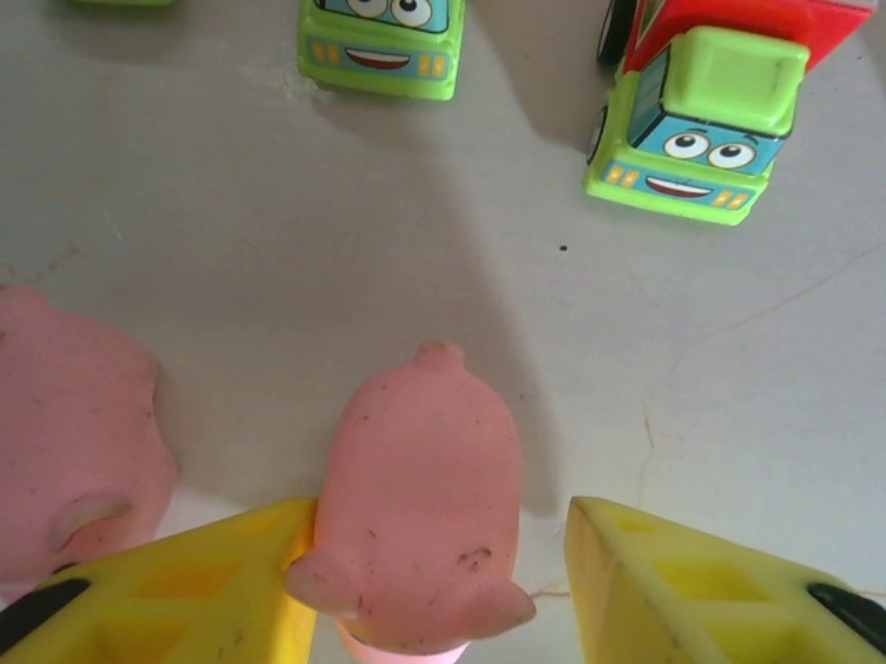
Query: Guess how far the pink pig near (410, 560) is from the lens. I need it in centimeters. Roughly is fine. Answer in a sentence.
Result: From where the picture was taken, the pink pig near (410, 560) is about 7 centimetres away.
